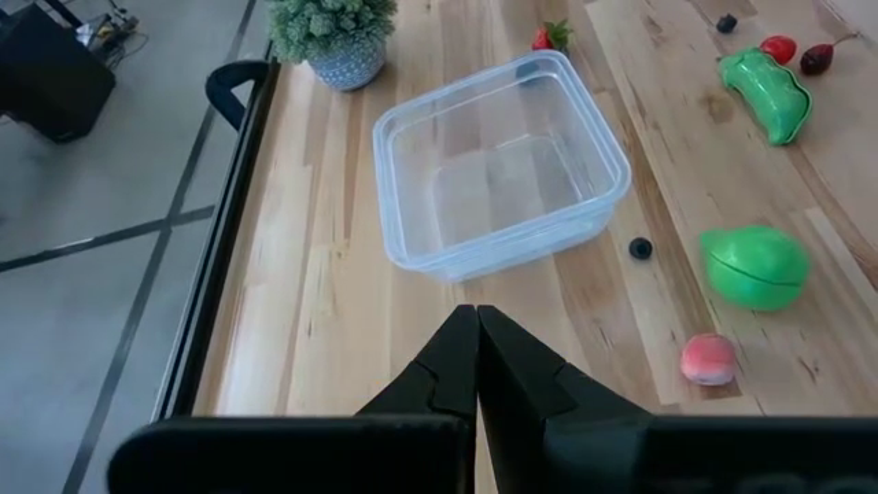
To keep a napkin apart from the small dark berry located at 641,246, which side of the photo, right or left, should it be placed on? left
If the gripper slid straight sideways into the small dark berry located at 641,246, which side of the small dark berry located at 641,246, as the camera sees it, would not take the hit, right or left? right
